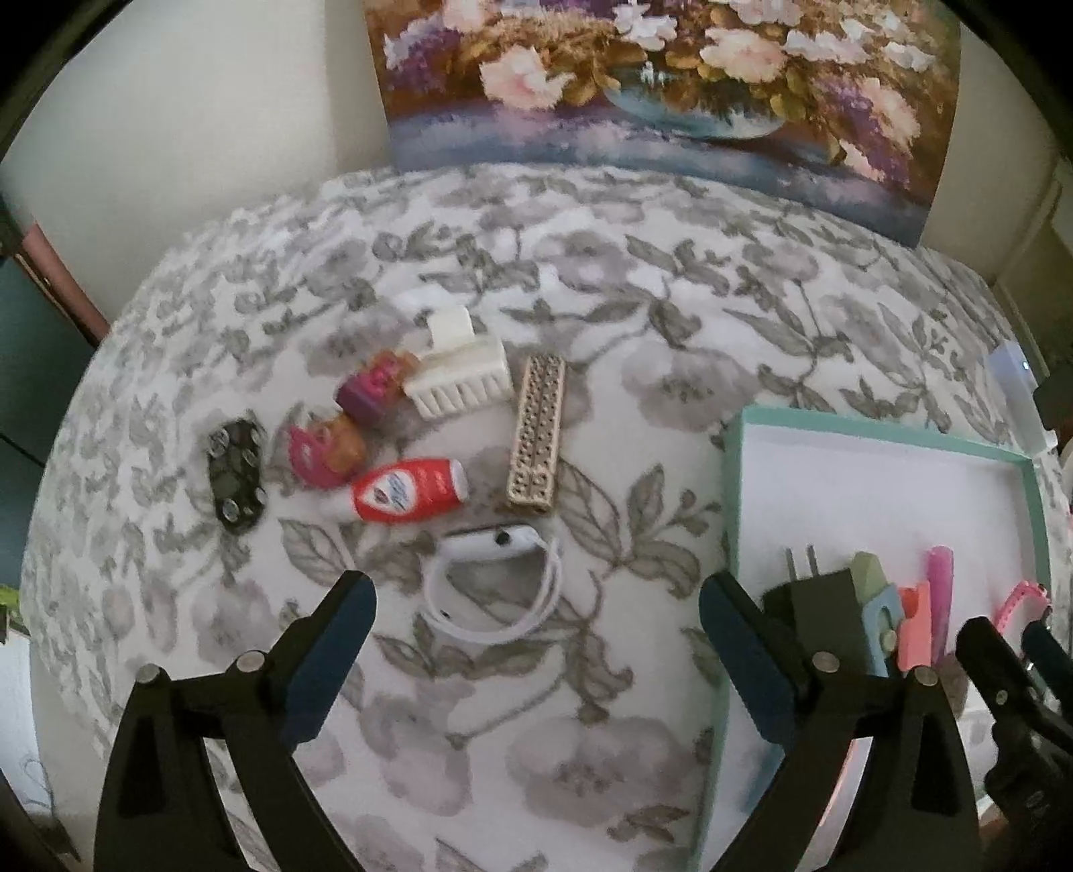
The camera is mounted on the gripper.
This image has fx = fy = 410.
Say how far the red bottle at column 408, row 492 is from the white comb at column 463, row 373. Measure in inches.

My estimate is 2.4in.

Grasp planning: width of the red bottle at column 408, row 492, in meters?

Around 0.027m across.

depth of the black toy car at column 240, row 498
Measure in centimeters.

Somewhere near 19.1cm.

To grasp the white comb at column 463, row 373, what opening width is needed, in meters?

roughly 0.043m

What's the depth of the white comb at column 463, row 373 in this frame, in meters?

I'd estimate 0.191m.

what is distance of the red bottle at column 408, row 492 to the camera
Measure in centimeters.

It's roughly 18.0cm from the lens.

